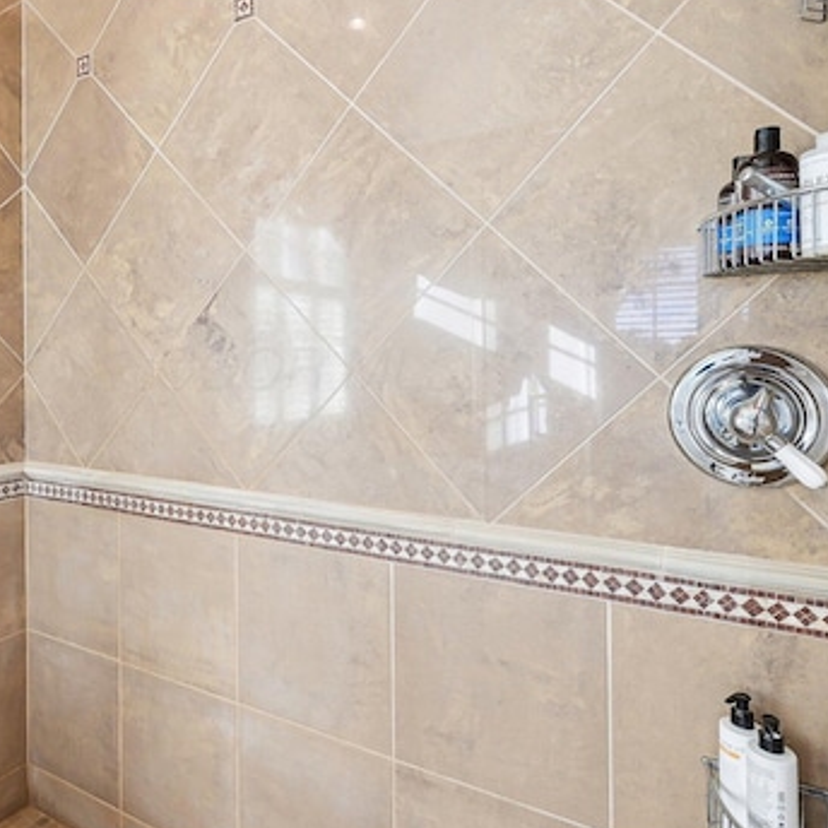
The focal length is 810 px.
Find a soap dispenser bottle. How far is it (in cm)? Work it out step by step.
Location: (773, 210)
Endpoints: (769, 258), (771, 126)
Span in pixels = √((771 − 769)² + (258 − 126)²) = 132 px
Physical span ≈ 13.9 cm
Depth = focal length × physical span ÷ span in pixels = 810 × 13.9 ÷ 132 = 85.3 cm
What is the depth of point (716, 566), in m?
0.968
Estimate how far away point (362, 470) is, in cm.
122.9
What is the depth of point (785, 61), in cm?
92.9
